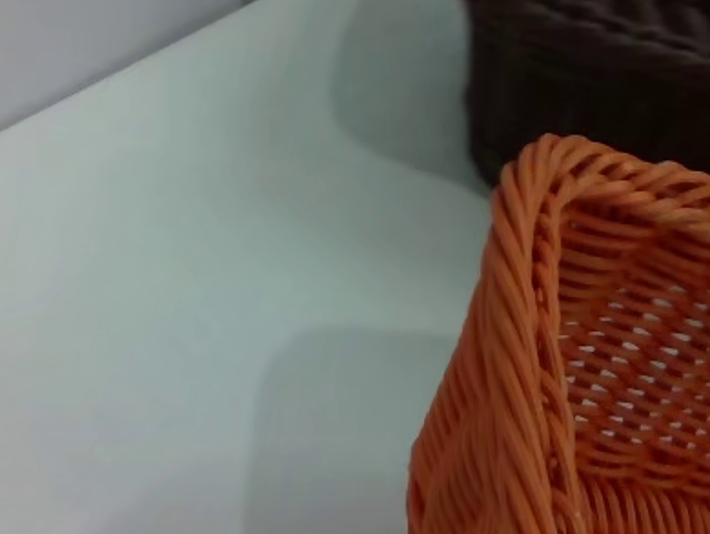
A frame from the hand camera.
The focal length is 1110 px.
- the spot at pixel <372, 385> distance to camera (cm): 37.8
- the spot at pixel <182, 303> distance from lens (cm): 38.9
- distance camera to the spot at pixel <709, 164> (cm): 39.1
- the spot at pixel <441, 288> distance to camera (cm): 40.8
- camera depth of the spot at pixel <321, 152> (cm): 44.0
